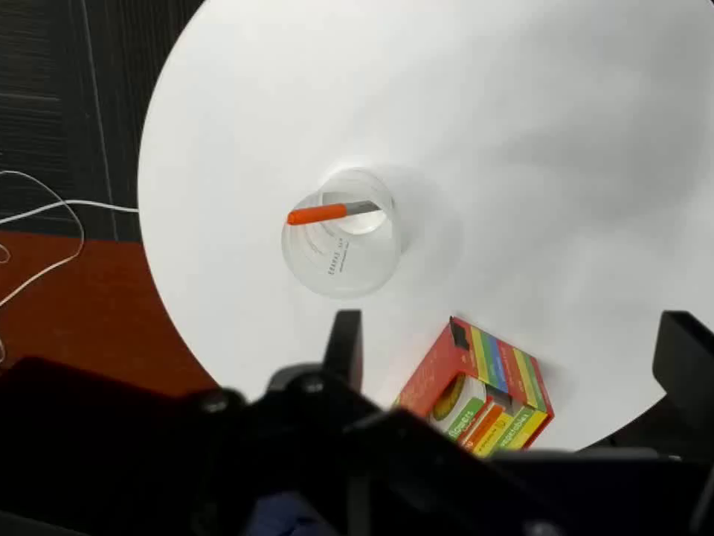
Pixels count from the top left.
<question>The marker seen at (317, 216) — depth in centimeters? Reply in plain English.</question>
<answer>Looks like 42.3 cm.</answer>
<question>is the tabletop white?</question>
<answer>Yes, the tabletop is white.</answer>
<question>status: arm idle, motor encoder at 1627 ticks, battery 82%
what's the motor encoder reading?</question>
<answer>The motor encoder reads 1627 ticks.</answer>
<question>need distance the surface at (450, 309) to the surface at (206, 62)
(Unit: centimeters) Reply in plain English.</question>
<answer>Around 32.5 cm.</answer>
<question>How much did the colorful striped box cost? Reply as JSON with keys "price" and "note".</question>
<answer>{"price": null, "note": "can't tell the price from the photo"}</answer>
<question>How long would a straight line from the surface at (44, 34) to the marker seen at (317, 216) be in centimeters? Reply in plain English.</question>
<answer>Around 107.2 cm.</answer>
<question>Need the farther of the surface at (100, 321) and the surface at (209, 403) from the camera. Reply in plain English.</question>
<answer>The surface at (100, 321) is further.</answer>
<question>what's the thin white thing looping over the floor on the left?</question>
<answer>a white cable</answer>
